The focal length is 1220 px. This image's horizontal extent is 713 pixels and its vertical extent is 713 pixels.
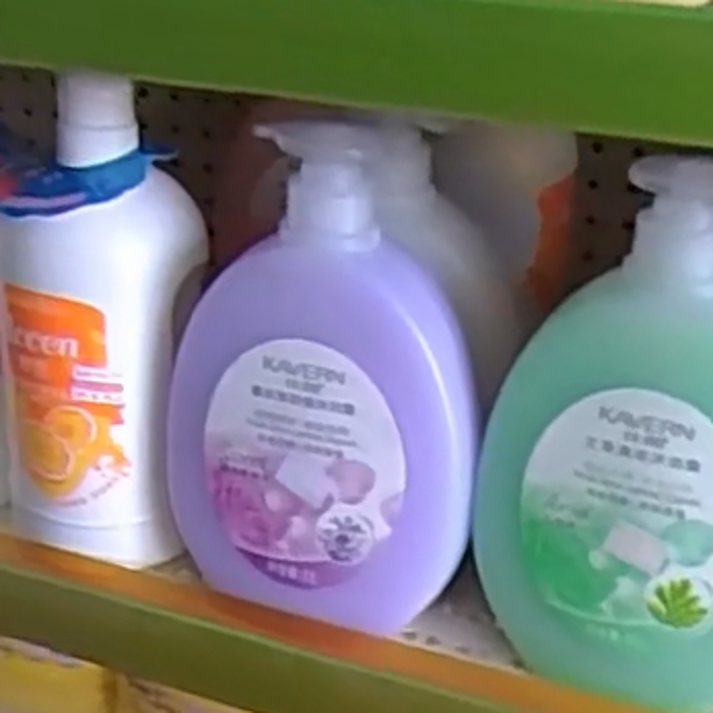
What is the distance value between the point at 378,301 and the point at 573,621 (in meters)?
0.154

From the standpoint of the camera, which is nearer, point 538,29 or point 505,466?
point 538,29

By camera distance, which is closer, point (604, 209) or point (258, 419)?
point (258, 419)

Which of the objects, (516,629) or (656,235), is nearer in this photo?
(656,235)

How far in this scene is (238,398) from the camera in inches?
20.47

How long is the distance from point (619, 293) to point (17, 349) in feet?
0.867

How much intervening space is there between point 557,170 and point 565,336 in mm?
221

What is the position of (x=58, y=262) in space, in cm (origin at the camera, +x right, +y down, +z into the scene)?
(-13.5, -4.3, 55.3)

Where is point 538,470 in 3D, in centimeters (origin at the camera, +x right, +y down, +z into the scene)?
(7.3, 4.6, 49.3)

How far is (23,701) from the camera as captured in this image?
950 mm

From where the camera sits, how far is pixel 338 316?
49.1 centimetres

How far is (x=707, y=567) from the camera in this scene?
1.558 ft

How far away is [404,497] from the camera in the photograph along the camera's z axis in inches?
20.03

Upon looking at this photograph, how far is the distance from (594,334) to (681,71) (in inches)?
5.39

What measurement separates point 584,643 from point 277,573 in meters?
0.133

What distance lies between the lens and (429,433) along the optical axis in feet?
1.628

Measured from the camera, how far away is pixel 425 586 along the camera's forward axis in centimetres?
53.2

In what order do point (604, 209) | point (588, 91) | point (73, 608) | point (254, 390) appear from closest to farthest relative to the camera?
point (588, 91) < point (254, 390) < point (73, 608) < point (604, 209)

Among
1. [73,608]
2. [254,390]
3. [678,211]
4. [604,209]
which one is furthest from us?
[604,209]

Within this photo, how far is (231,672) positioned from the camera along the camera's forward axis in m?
0.543

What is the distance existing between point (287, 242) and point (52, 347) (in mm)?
121

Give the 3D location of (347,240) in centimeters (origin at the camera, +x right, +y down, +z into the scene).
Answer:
(-0.4, -4.6, 48.6)

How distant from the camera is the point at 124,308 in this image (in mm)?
557
